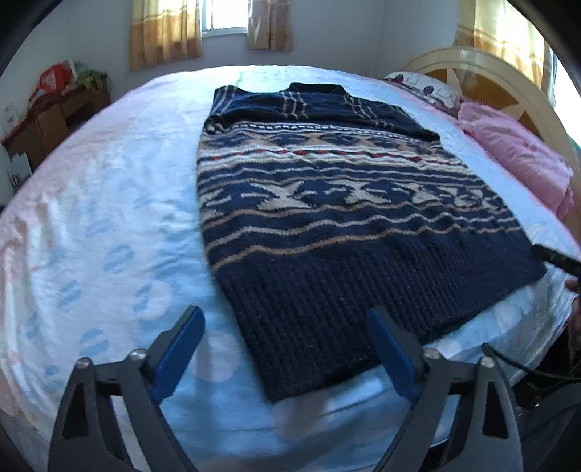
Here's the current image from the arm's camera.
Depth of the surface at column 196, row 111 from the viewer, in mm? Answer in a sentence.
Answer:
The surface at column 196, row 111 has a depth from the camera of 356 millimeters.
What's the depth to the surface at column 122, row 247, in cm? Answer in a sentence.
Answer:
From where the picture was taken, the surface at column 122, row 247 is about 13.9 centimeters away.
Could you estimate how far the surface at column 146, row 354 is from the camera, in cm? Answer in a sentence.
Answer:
The camera is separated from the surface at column 146, row 354 by 6.5 centimeters.
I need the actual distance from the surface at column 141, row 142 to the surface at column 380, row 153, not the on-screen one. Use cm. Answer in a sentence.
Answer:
From the surface at column 141, row 142 to the surface at column 380, row 153 it is 35.7 centimeters.
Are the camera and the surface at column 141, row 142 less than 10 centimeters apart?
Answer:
No
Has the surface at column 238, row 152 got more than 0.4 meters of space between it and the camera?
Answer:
No
